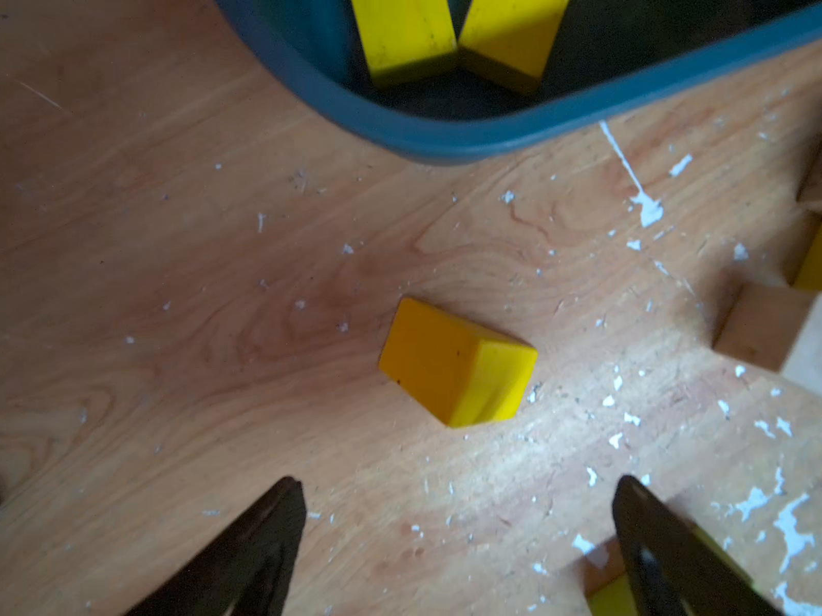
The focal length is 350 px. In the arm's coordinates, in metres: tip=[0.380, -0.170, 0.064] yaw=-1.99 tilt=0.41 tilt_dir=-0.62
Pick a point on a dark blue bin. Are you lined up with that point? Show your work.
Dark blue bin: at (633, 50)
Spot straight below the gripper: (445, 422)
Error right in the picture ≈ 0.070 m
Error up in the picture ≈ 0.134 m
Picture right, in the arm's axes = (cos(yaw), sin(yaw)) = (cos(-1.99), sin(-1.99)) = (-0.407, -0.913)
Picture up, in the arm's axes = (-sin(yaw), cos(yaw)) = (0.913, -0.407)
Move = error right * picture right + error up * picture up = 0.070 * (-0.407, -0.913) + 0.134 * (0.913, -0.407) = (0.094, -0.118) m
Target = tip + move = (0.380, -0.170) + (0.094, -0.118) = (0.474, -0.288) m
Length of the move = sqrt(0.094^2 + (-0.118)^2) = 0.151 m
Lined up (within 0.02 m)? 0.151 >= 0.02, so no
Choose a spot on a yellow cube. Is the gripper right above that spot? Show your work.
Yellow cube: at (462, 366)
Spot straight below the gripper: (445, 422)
Error right in the picture ≈ 0.004 m
Error up in the picture ≈ 0.028 m
Picture right, in the arm's axes = (cos(yaw), sin(yaw)) = (cos(-1.99), sin(-1.99)) = (-0.407, -0.913)
Picture up, in the arm's axes = (-sin(yaw), cos(yaw)) = (0.913, -0.407)
Move = error right * picture right + error up * picture up = 0.004 * (-0.407, -0.913) + 0.028 * (0.913, -0.407) = (0.024, -0.015) m
Target = tip + move = (0.380, -0.170) + (0.024, -0.015) = (0.404, -0.185) m
Length of the move = sqrt(0.024^2 + (-0.015)^2) = 0.028 m
Lined up (within 0.02 m)? 0.028 >= 0.02, so no
